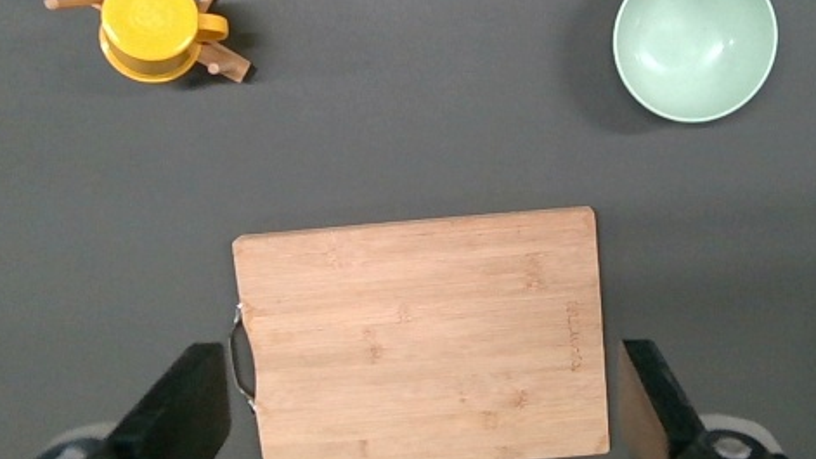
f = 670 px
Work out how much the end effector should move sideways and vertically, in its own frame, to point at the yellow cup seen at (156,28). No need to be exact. Left by 9 in / up by 4 in.
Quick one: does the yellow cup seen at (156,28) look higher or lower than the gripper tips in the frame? Higher.
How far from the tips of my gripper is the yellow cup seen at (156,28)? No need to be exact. Approx. 17 in.
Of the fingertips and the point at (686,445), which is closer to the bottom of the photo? The point at (686,445).
